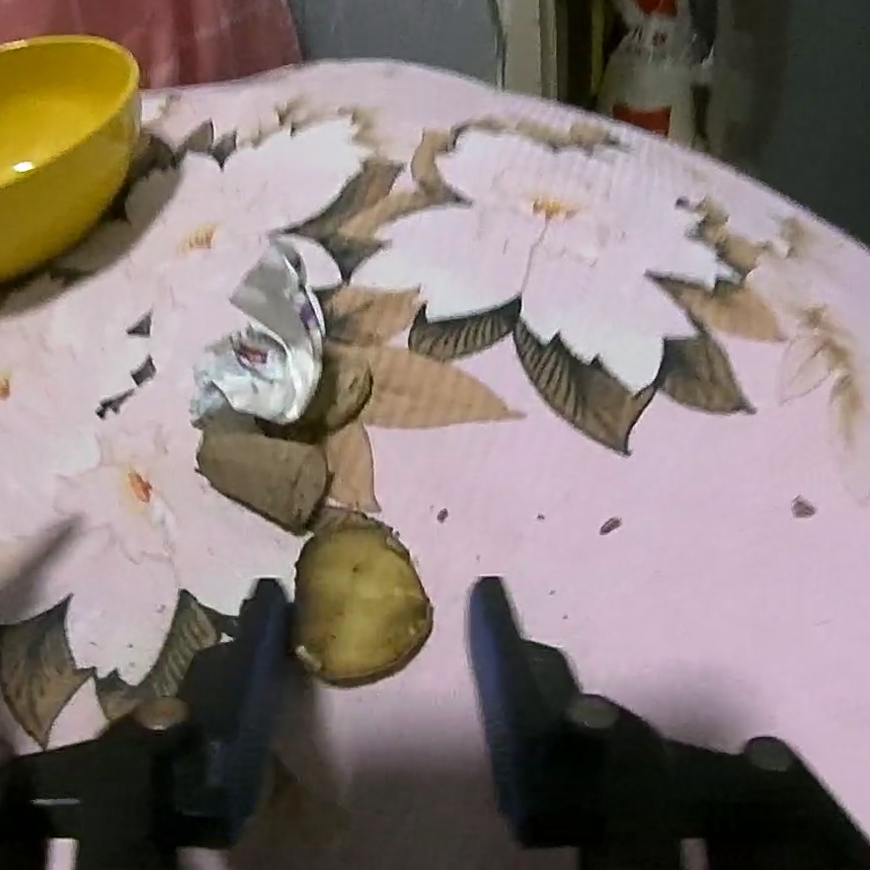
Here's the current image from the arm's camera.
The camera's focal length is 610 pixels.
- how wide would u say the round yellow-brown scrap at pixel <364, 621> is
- 2.8 cm
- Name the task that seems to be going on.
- Picking up scraps from the table
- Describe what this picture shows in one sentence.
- A dark two-fingered gripper reaches over a pink flower-patterned table holding a few brownish scraps, a crumpled silvery wrapper and a yellow bowl.
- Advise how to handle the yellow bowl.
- Grip it gently by the rim and keep it level while lifting.
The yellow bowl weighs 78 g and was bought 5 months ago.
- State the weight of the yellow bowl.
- 78 g
